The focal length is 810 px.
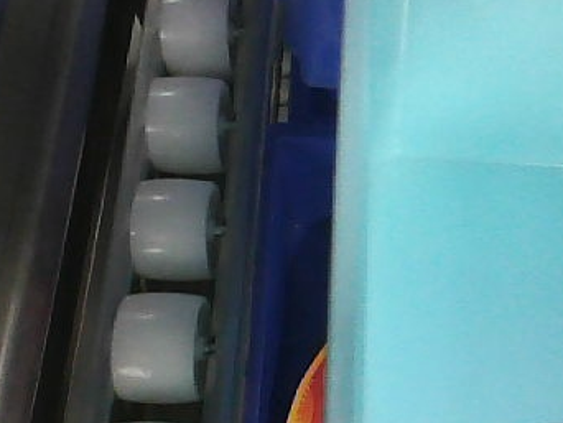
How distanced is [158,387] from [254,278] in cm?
5.4

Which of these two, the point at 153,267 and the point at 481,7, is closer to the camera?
the point at 481,7

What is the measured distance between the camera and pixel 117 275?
259mm

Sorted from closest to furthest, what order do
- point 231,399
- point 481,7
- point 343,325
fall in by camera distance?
point 343,325 → point 481,7 → point 231,399

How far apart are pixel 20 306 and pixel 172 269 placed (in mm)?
68

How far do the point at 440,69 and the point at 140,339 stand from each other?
0.378ft

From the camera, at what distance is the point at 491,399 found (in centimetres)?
21.6

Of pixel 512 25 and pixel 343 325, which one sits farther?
pixel 512 25

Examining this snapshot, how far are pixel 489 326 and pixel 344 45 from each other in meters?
0.104

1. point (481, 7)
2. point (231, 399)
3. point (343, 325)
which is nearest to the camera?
point (343, 325)

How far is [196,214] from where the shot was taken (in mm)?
257

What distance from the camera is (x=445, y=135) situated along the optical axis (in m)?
0.233

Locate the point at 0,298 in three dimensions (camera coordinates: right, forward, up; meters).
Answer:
(-0.095, 0.289, -0.030)

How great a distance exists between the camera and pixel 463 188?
0.239m

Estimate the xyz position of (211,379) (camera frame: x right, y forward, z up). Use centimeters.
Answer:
(-2.1, 24.8, -5.1)

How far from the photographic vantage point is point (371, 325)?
237 mm

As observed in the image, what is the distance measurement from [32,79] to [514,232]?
189mm

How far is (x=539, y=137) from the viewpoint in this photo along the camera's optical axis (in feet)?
0.742

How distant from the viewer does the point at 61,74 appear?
12.89 inches

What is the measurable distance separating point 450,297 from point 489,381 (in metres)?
0.026

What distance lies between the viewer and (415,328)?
22.9 cm

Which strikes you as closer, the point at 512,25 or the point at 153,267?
the point at 512,25

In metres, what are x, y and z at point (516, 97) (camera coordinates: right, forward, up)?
(0.063, 0.218, 0.031)
